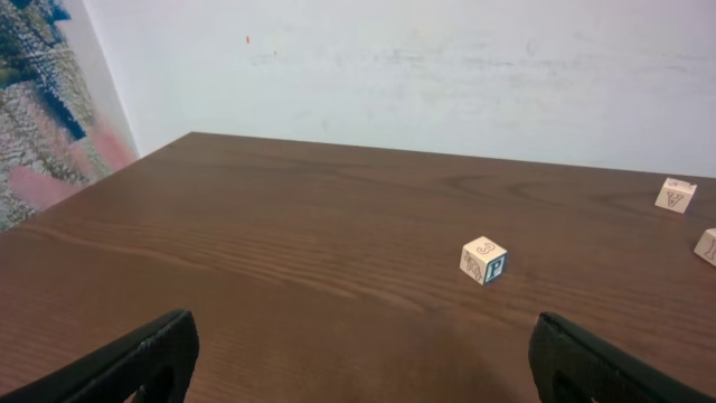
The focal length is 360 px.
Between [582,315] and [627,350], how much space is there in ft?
0.132

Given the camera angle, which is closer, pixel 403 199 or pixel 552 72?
pixel 403 199

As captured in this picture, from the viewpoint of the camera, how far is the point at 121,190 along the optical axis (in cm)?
53.7

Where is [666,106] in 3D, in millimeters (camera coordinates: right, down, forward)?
(437, -136, 514)

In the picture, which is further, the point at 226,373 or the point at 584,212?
the point at 584,212

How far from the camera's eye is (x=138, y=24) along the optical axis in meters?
0.702

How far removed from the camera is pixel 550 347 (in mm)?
86

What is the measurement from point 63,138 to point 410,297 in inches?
30.16

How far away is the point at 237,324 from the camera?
0.318 m

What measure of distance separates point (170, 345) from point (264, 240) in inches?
13.60

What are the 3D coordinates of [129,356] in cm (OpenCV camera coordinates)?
(-4.5, 3.0, 6.9)

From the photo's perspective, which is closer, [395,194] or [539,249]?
[539,249]

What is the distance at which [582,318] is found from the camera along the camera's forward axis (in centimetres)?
31.2

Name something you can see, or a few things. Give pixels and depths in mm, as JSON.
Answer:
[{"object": "white wall", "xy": [425, 67], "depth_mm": 587}]

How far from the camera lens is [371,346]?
29.5cm

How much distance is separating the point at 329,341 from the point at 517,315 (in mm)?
165

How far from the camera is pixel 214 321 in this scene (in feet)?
1.054

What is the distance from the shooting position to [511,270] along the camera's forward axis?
1.203 feet
